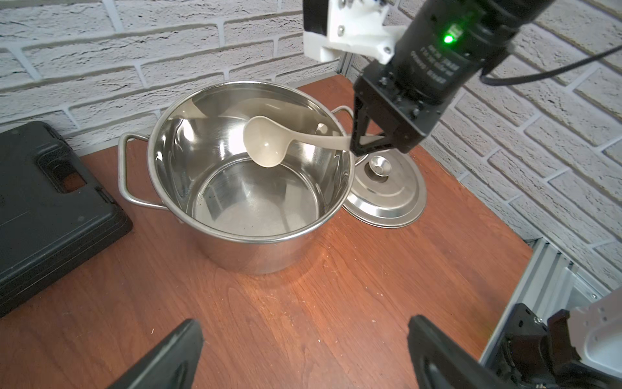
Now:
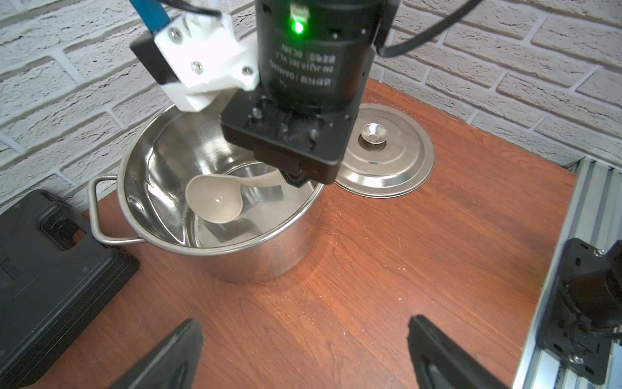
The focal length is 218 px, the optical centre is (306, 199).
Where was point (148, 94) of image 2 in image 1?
[180, 62]
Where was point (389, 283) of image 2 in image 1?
[367, 304]
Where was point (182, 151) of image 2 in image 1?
[206, 130]
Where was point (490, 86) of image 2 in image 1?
[483, 155]
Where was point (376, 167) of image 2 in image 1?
[375, 196]
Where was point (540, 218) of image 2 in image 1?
[499, 279]
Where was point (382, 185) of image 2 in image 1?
[377, 214]
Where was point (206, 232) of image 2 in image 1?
[206, 210]
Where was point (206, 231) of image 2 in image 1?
[206, 209]
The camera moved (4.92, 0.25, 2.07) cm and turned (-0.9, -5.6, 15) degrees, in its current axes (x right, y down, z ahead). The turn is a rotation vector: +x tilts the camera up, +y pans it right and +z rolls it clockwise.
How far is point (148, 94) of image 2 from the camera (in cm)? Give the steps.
In image 1: (180, 62)
Lens distortion: small, but non-square pixels can throw off triangulation
Depth ≈ 43.6 cm
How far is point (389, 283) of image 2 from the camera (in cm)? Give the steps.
In image 1: (367, 304)
Lens distortion: small, but non-square pixels can throw off triangulation
Depth ≈ 35.0 cm
